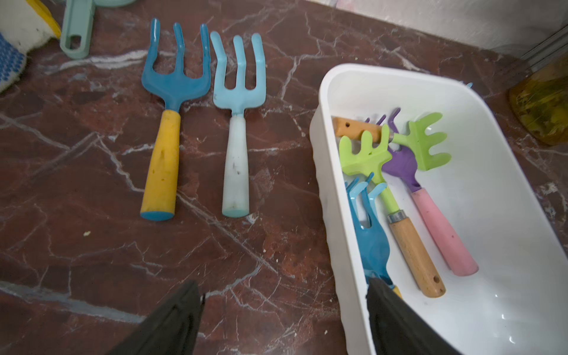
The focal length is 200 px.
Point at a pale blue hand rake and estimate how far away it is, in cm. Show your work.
Position in the image: (237, 99)
Opposite edges: (237, 35), (245, 215)
Span in pixels = sqrt((245 - 237)**2 + (215 - 35)**2) = 180 px
Actual span ~ 20.4 cm
Distance = focal length * actual span / span in pixels = 200 * 20.4 / 180 = 22.7 cm
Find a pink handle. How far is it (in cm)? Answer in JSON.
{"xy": [458, 258], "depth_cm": 23.0}
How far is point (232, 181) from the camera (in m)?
0.189
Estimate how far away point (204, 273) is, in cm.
17.8
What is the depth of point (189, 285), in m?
0.089
